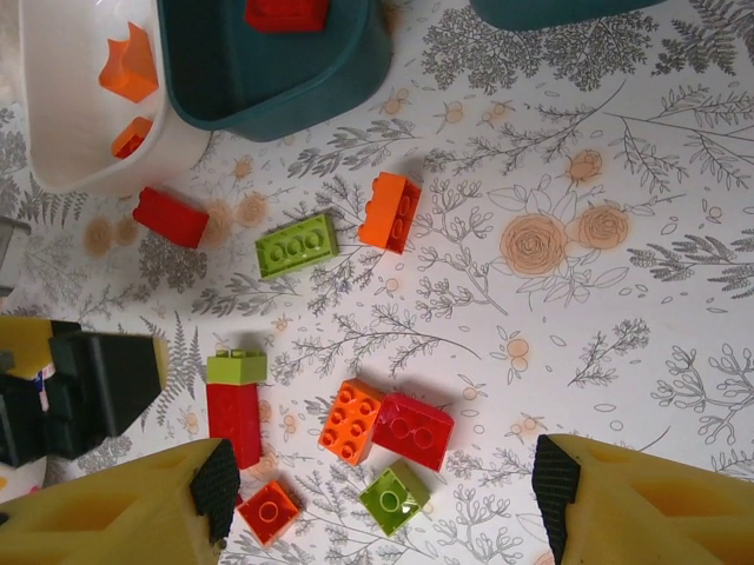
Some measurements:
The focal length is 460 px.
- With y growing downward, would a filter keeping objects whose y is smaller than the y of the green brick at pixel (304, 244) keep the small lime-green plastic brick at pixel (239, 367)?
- no
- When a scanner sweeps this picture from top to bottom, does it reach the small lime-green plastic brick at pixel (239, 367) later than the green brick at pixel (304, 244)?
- yes
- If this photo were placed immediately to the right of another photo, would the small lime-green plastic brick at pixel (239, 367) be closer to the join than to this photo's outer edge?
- yes
